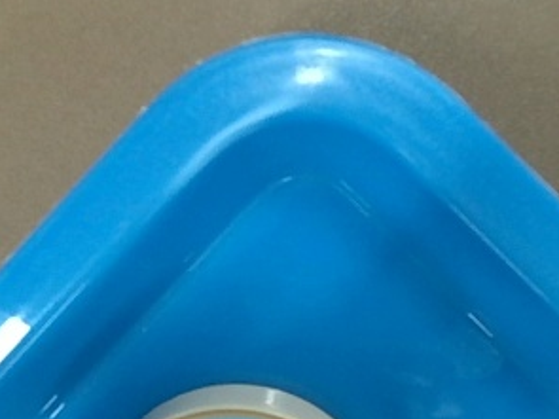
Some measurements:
Range to pixel <29, 65>? The z-distance from the camera to pixel <29, 65> is 15.9cm.
camera to pixel <46, 291> distance pls Pixel <46, 291> lies at roughly 12.5cm from the camera.
Estimate depth: pixel <97, 103>. Pixel <97, 103> has a depth from the camera of 15.9cm.
For the log: distance between pixel <232, 177> and pixel <472, 355>? The distance of pixel <232, 177> from pixel <472, 355> is about 6.6cm.
Depth to pixel <232, 177>, please. The depth of pixel <232, 177> is 13.8cm.
what is distance between pixel <29, 65> and pixel <234, 18> The 3D distance between pixel <29, 65> and pixel <234, 18> comes to 4.5cm.
Distance from pixel <97, 103> to pixel <256, 186>? A string stretched from pixel <256, 186> to pixel <97, 103> would measure 4.0cm.
